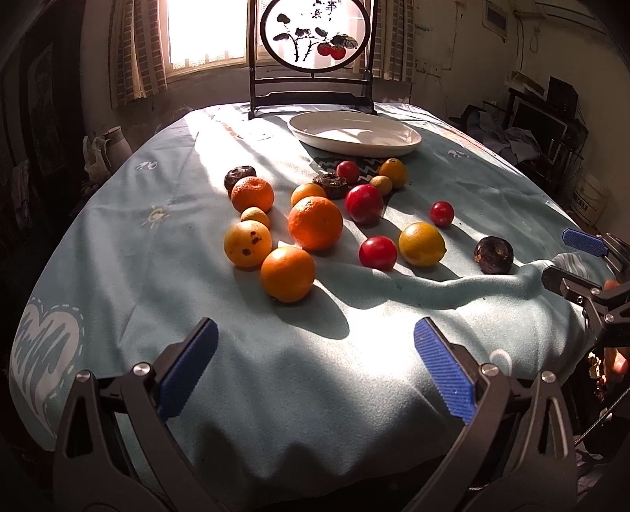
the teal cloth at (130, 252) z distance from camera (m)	0.199
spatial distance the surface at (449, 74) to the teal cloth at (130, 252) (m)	1.745
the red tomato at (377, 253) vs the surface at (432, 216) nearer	red tomato at (377, 253)
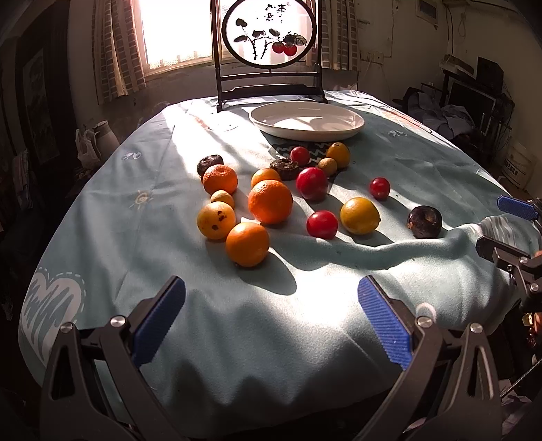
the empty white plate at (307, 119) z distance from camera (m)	0.472
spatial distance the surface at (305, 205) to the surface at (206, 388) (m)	0.213
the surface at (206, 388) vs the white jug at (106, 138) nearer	surface at (206, 388)
